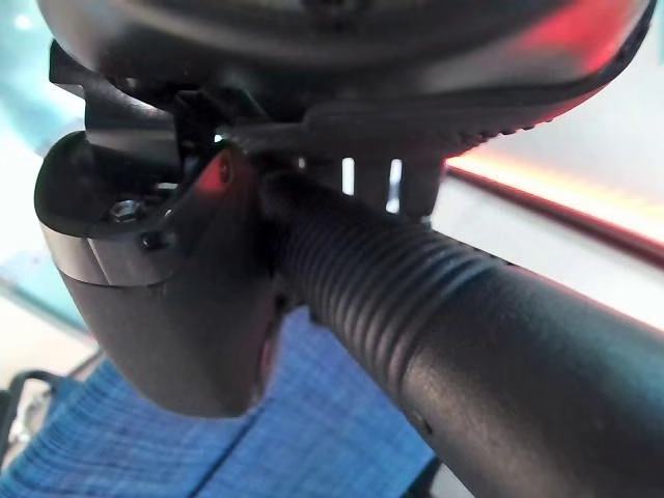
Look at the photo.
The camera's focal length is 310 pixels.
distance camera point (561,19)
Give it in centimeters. about 5 centimeters
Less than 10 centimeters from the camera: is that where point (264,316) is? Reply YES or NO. YES
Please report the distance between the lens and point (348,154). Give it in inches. about 3 inches
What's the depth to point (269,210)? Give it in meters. about 0.09 meters
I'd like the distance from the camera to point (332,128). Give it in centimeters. about 6 centimeters
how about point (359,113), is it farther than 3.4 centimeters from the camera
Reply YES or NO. YES
